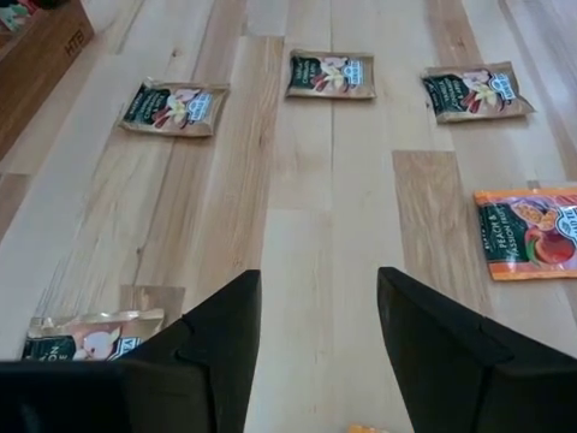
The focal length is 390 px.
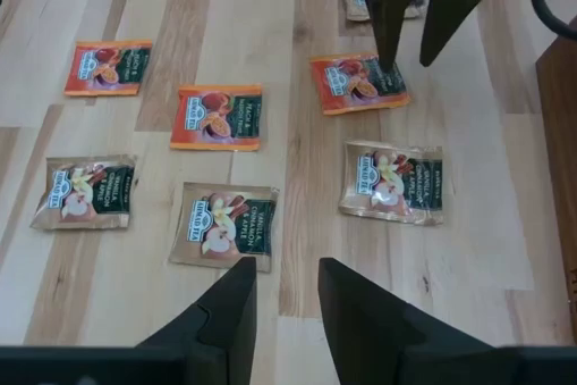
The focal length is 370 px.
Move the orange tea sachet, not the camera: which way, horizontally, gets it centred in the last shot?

Right.

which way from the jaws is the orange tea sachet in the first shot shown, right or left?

Right.

